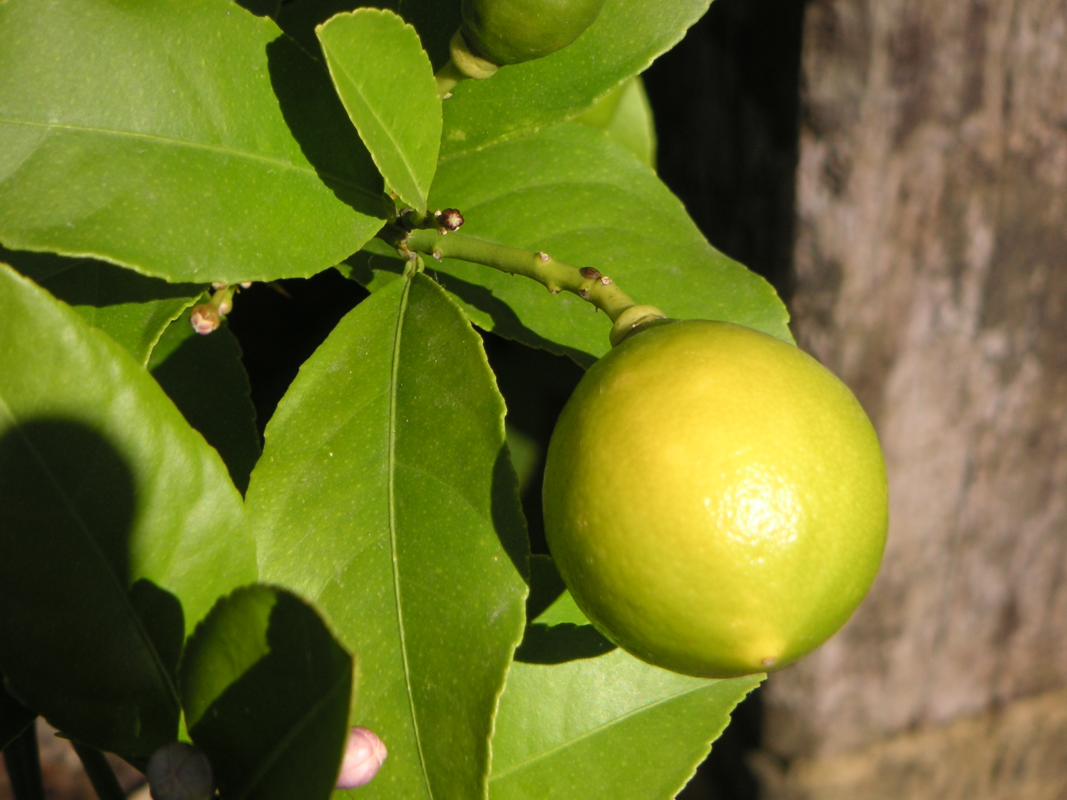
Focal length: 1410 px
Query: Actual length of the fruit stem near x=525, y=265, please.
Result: The actual length of the fruit stem near x=525, y=265 is close to 0.052 m.
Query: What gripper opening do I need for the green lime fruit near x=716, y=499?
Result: To fit around the green lime fruit near x=716, y=499, the fingers should spread 0.062 m.
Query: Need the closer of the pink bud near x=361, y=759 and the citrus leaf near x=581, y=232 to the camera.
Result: Checking the pink bud near x=361, y=759 against the citrus leaf near x=581, y=232, the one with less depth is the pink bud.
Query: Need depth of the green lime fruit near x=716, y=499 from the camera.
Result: Along the camera's viewing axis, the green lime fruit near x=716, y=499 is 0.235 m out.
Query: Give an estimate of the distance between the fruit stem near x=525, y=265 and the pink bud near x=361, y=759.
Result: The fruit stem near x=525, y=265 and the pink bud near x=361, y=759 are 0.098 m apart.
